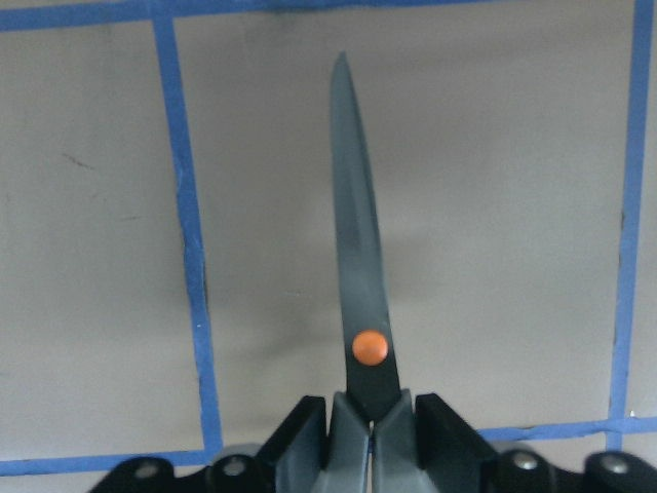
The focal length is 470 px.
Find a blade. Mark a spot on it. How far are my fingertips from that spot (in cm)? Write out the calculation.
Where the fingertips would meet: pixel (367, 418), depth ≈ 16.0 cm
Blade: pixel (373, 385), depth ≈ 14.5 cm
Ahead = object depth − fingertip depth = 14.5 − 16.0 = -1.5 cm
Right of the fingertips ≈ 0.0 cm
Down from the fingertips ≈ -1.6 cm
Total distance = √(ahead² + right² + down²) = √((-1.5)² + 0.0² + (-1.6)²) = 2.2 cm
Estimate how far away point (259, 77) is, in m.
0.235
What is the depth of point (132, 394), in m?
0.266
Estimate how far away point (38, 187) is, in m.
0.243
